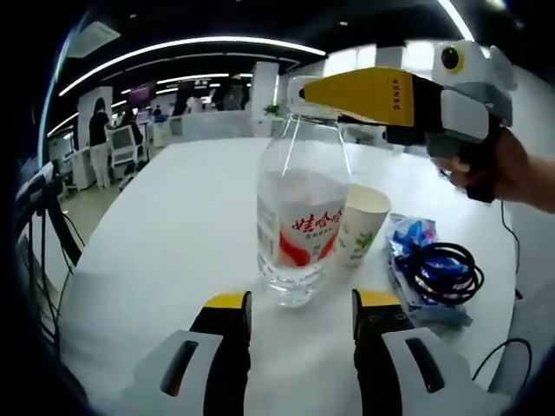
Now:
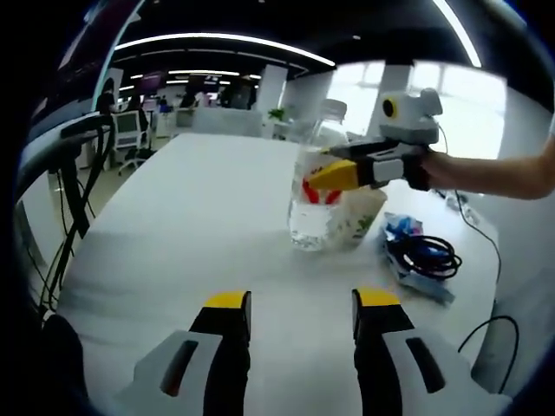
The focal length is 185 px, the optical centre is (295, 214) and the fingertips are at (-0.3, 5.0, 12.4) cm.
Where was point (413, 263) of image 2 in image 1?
[425, 284]
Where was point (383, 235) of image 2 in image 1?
[389, 248]
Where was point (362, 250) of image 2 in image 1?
[364, 272]
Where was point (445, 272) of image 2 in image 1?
[463, 293]
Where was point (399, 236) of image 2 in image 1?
[408, 248]
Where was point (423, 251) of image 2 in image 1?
[437, 266]
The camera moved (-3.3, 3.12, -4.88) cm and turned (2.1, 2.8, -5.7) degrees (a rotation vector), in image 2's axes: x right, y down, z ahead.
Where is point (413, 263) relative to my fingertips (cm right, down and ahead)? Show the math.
In image 1: (425, 284)
Lens distortion: too large to triangulate
Estimated depth ≈ 21.2 cm
Right of the camera ≈ 16.3 cm
Down from the camera ≈ 6.9 cm
Offset = (right, down, depth) − fingertips = (16.3, 6.9, 21.2) − (-0.3, 5.0, 12.4) = (16.6, 1.9, 8.8) cm
Between the fingers? no
